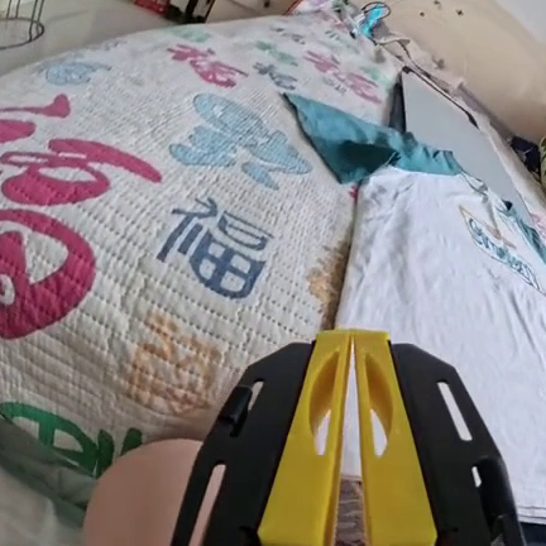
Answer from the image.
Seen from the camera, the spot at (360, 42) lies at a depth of 143.0 cm.
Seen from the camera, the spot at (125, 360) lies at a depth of 26.0 cm.
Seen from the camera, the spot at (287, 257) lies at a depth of 35.1 cm.
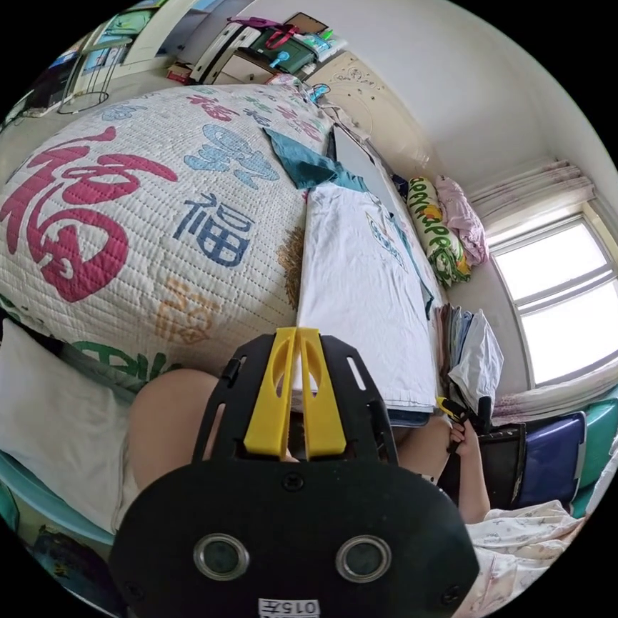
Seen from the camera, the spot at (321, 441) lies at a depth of 5.9 cm.
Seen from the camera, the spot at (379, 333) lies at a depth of 38.5 cm.
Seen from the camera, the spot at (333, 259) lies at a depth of 36.0 cm.
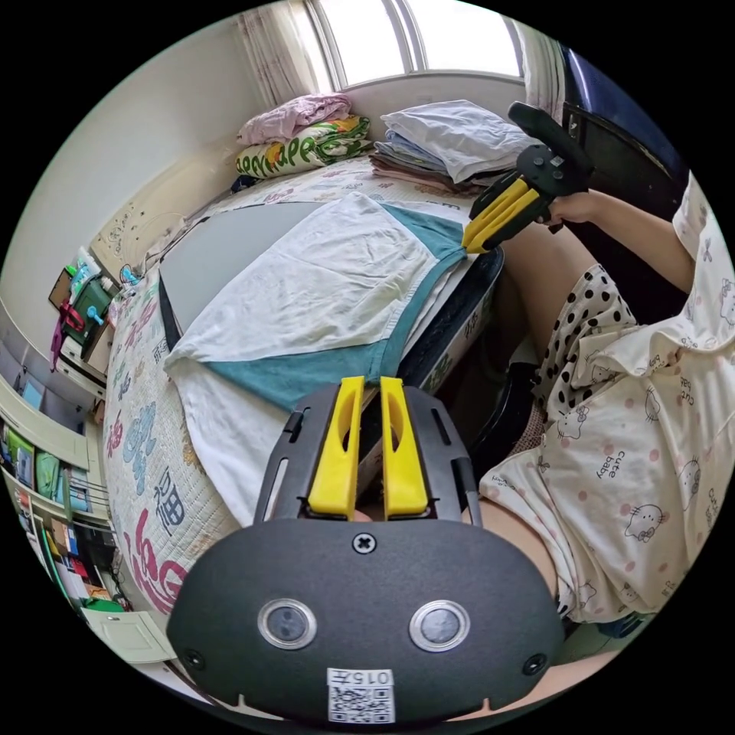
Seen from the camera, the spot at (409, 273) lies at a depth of 28.6 cm.
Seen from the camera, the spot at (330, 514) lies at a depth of 6.1 cm.
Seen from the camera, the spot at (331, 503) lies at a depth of 6.2 cm.
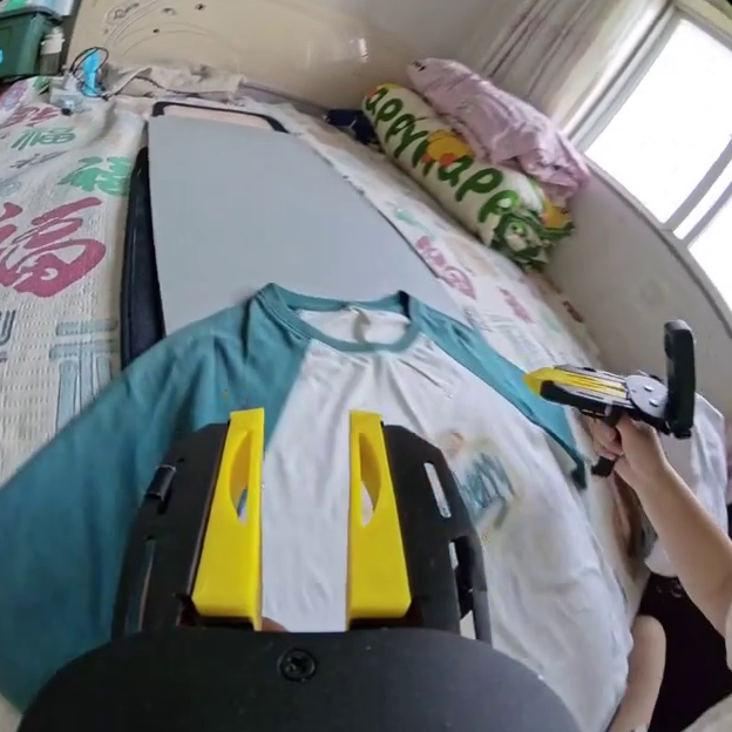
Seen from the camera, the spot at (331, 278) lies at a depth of 47.8 cm.
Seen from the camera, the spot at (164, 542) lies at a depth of 6.0 cm.
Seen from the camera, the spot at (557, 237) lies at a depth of 141.5 cm.
